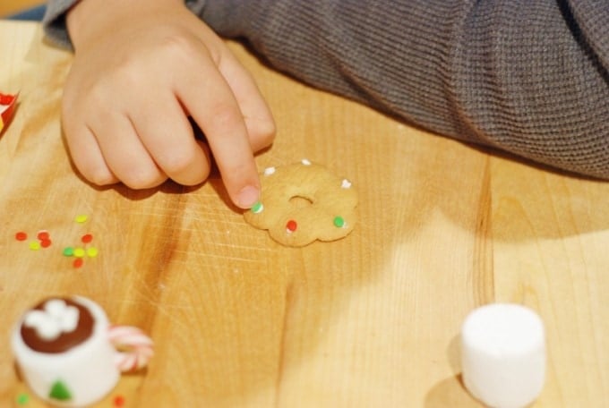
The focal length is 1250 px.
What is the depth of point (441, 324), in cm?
45.9
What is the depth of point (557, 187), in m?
0.52
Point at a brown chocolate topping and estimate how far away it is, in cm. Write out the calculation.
Pixel: (63, 337)
Opposite edges: (25, 343), (93, 319)
Apparent size = sqrt((93 - 25)**2 + (343 - 319)**2) = 72 px
Actual size ~ 2.4 cm
Depth = focal length * actual size / apparent size = 1250 * 2.4 / 72 = 41.7 cm
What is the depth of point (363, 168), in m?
0.53
